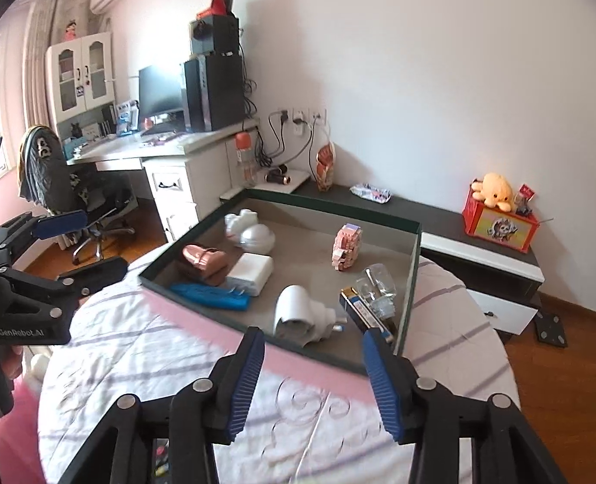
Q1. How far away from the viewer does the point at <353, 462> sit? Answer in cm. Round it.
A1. Its depth is about 15 cm.

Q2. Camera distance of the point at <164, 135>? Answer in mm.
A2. Estimated at 1182 mm.

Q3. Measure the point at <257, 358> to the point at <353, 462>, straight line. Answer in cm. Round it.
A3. Just about 15 cm.

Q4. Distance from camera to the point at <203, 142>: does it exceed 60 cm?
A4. Yes

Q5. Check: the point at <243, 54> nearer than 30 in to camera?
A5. No

